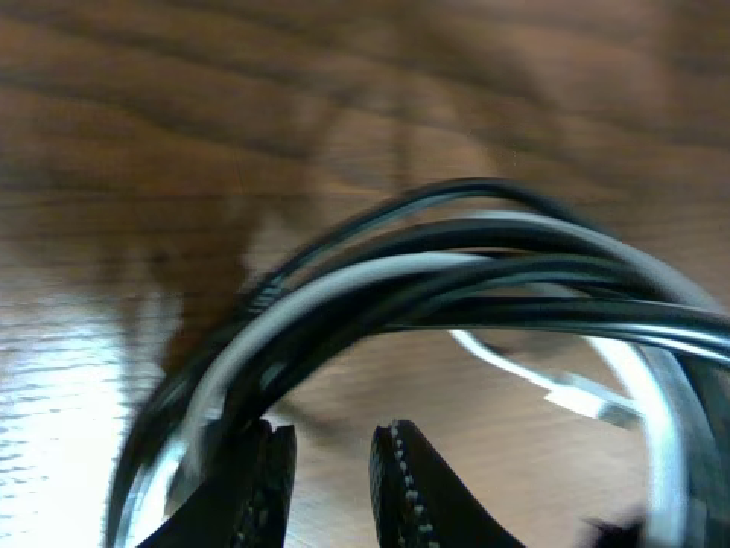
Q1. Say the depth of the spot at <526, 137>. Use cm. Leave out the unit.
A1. 16.1

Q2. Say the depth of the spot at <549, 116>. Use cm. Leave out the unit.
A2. 16.3

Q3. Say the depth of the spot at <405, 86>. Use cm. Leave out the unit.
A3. 13.9

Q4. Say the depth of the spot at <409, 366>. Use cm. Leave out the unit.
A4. 16.1

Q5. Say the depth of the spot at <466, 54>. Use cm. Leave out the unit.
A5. 14.5

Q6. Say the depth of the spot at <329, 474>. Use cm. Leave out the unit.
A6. 15.7

